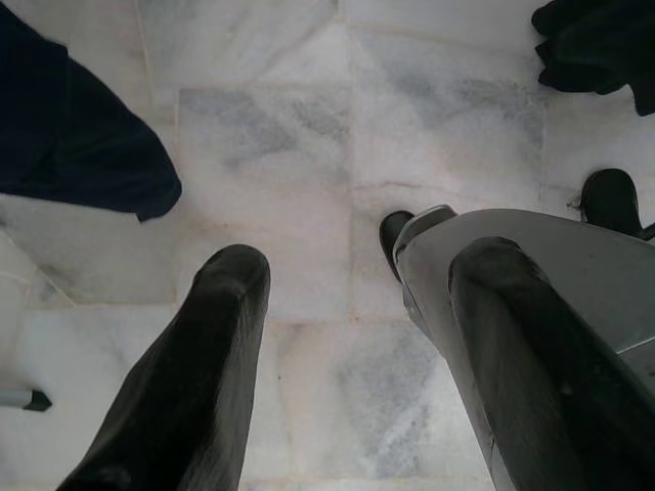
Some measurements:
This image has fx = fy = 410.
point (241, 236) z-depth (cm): 62
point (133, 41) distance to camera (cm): 61
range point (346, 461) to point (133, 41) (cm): 72
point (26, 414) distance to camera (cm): 67
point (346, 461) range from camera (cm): 64
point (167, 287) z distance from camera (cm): 63
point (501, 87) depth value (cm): 58
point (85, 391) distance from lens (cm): 65
